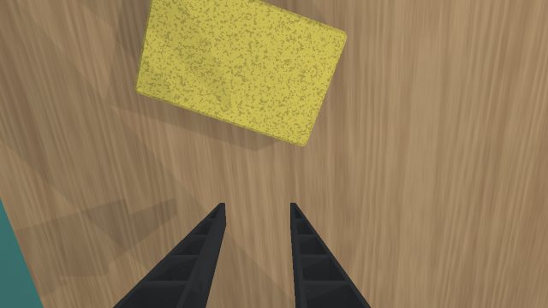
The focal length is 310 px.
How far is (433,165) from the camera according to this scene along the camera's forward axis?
0.802ft

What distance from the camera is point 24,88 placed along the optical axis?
0.230m

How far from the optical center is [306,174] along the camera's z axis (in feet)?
0.815

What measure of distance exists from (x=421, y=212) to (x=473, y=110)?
90 mm

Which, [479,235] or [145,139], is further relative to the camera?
[479,235]

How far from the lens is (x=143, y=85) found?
189 mm

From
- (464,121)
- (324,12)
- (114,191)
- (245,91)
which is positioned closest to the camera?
(245,91)

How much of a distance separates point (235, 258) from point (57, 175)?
16.3 centimetres

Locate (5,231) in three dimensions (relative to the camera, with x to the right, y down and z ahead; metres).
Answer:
(-1.191, 0.344, 1.361)

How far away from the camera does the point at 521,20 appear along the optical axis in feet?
0.691

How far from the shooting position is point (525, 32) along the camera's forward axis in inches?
8.39

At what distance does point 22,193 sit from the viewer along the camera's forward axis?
258 mm

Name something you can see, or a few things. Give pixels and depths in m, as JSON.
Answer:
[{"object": "sponge", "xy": [240, 63], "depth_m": 0.185}]

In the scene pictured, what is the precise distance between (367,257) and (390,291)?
0.044m

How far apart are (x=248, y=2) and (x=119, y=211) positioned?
7.86 inches

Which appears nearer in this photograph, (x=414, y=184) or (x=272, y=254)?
(x=414, y=184)

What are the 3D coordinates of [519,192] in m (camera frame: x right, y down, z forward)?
(0.201, 0.032, 0.251)

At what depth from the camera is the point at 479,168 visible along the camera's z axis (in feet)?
0.803
